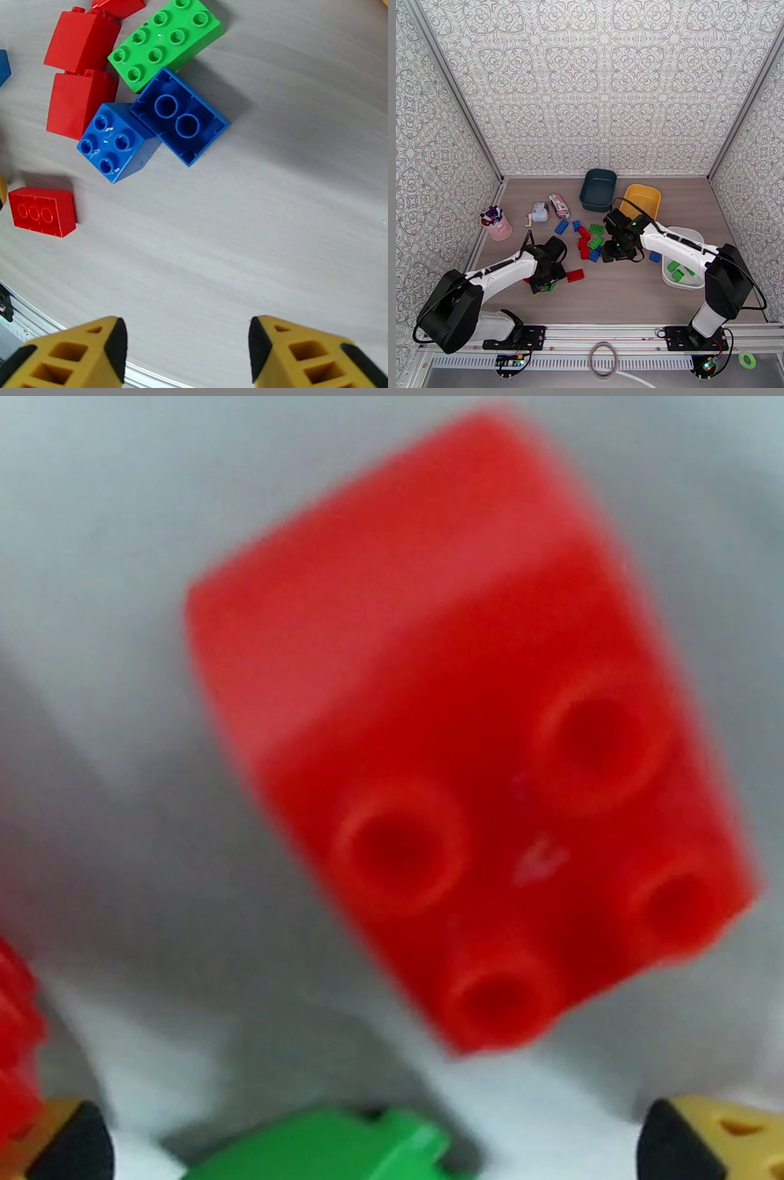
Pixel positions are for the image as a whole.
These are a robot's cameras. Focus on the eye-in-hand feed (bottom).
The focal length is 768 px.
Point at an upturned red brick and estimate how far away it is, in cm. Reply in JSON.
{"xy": [472, 721], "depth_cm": 5.4}
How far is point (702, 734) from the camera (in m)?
0.074
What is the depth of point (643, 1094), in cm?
9.2
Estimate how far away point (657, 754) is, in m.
0.051
